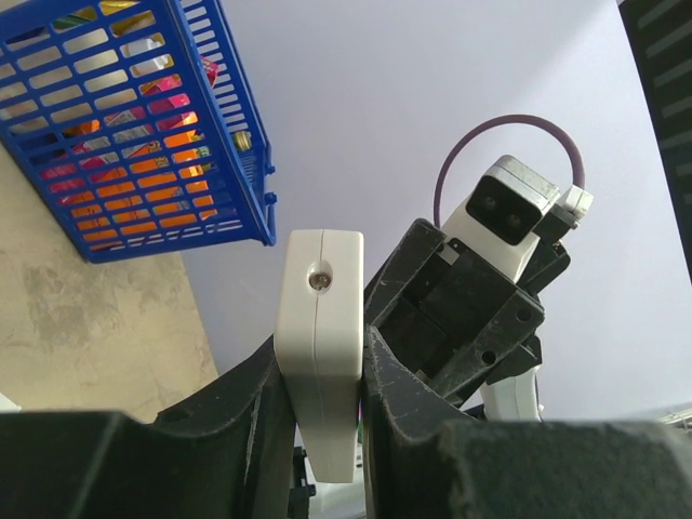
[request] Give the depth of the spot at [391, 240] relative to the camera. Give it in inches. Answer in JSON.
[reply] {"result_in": 31.4}
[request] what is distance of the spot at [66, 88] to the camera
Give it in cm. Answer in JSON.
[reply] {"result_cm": 36.6}
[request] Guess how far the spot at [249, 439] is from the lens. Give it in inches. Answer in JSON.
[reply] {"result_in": 2.7}
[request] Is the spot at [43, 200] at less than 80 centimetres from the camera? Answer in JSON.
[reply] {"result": true}
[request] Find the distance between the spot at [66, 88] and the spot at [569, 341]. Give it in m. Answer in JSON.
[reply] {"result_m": 0.852}
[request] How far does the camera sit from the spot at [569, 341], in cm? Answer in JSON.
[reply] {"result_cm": 80.2}
